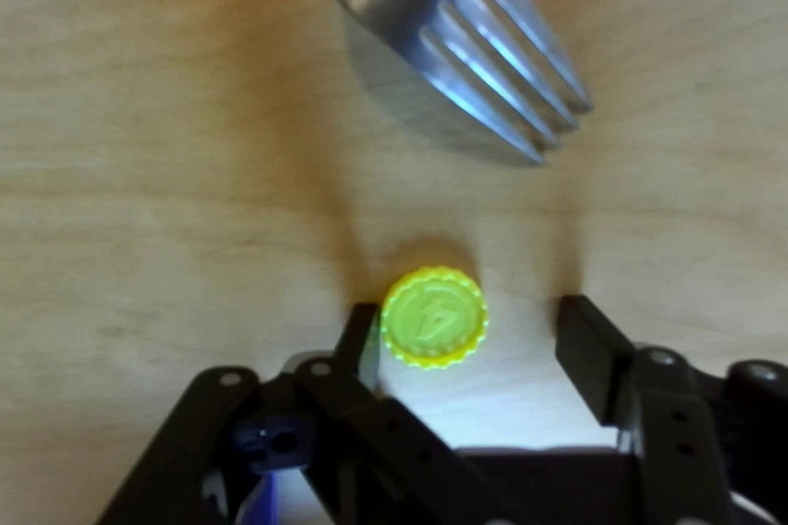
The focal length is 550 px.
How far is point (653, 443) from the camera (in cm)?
8.9
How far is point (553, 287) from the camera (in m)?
0.16
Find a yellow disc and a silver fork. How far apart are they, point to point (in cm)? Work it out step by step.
Yellow disc: pixel (434, 316), depth ≈ 15.8 cm
Silver fork: pixel (479, 56), depth ≈ 12.4 cm
Difference in the image plane ≈ 6.3 cm
Depth difference = 15.8 - 12.4 = 3.4 cm
Distance = √(difference in the image plane² + depth difference²) = √(6.3² + 3.4²) = 7.2 cm
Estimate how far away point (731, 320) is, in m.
0.17
